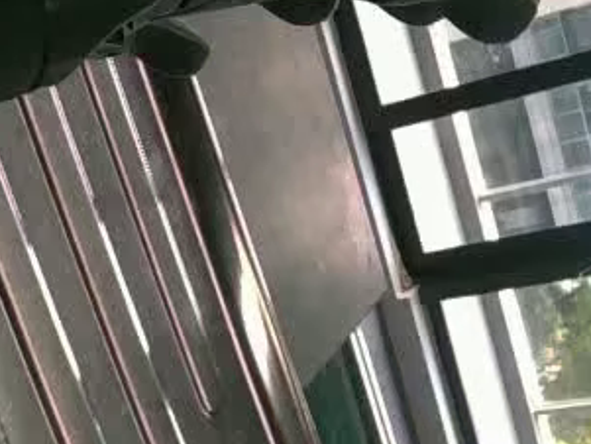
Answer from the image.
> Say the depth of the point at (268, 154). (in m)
0.679 metres
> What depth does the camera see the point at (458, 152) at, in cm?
272.8 centimetres
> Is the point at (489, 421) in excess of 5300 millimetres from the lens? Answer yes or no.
no
